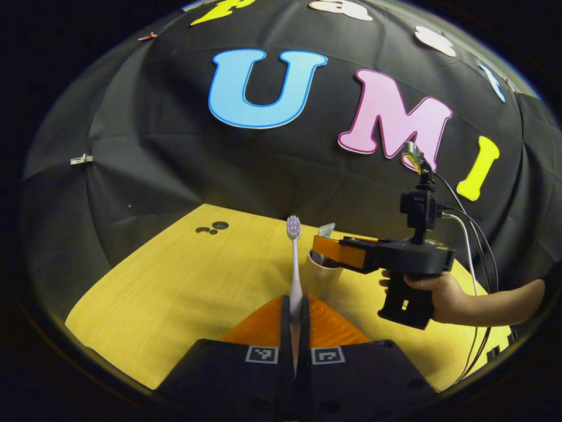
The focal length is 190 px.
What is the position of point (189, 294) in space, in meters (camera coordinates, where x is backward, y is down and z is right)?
(-0.282, 0.169, -0.171)

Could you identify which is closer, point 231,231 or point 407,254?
point 407,254

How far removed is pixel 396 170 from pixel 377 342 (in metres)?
0.574

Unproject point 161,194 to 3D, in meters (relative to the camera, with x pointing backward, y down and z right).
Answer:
(-0.564, -0.069, -0.421)

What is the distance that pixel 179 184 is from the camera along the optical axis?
57.6 cm

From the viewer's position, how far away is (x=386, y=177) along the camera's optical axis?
511mm

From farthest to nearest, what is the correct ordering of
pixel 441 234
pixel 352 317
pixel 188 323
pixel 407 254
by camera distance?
1. pixel 441 234
2. pixel 352 317
3. pixel 188 323
4. pixel 407 254

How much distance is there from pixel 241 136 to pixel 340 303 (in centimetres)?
54.4

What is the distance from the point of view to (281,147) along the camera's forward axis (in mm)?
509

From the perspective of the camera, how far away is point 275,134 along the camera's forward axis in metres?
0.489

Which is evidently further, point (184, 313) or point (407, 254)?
point (184, 313)

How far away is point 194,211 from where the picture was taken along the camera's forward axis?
59.6cm

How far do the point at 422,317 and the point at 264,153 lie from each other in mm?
553

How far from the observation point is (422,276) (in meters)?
0.148

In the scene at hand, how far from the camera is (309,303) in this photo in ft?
0.397

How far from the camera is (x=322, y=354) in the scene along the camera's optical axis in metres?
0.059

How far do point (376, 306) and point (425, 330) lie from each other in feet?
0.503
